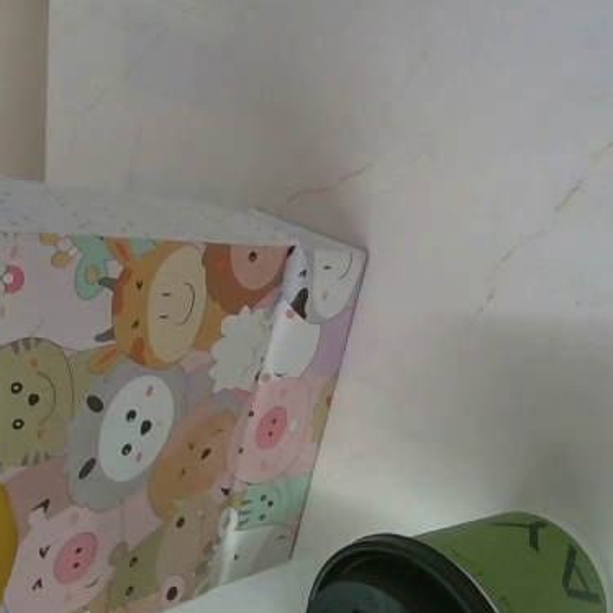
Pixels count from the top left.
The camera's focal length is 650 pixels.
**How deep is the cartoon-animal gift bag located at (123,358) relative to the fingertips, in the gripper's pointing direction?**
0.164 metres

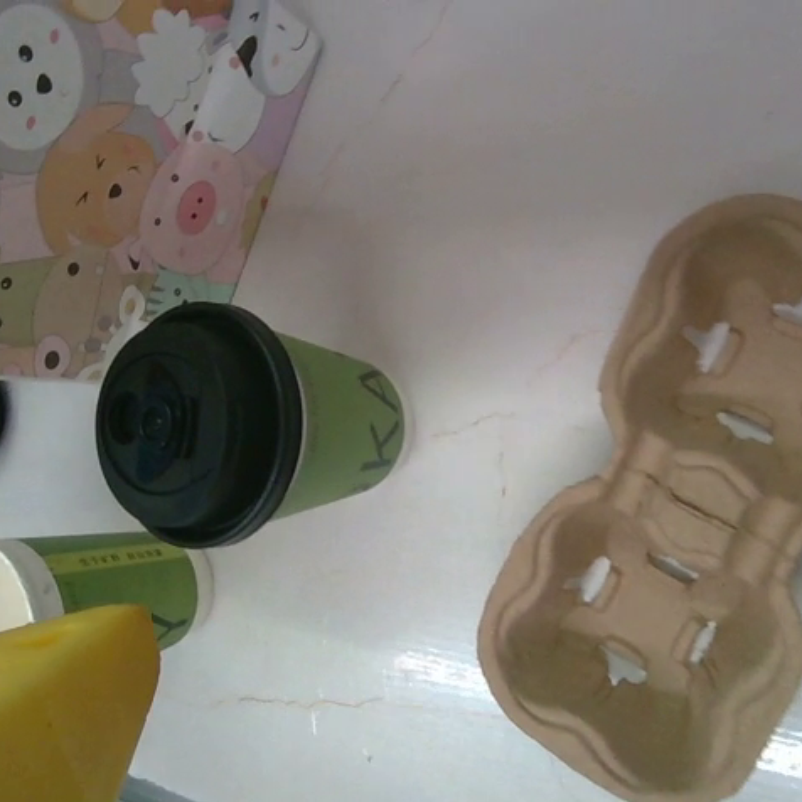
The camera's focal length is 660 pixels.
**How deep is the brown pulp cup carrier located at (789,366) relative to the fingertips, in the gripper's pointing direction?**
0.164 metres

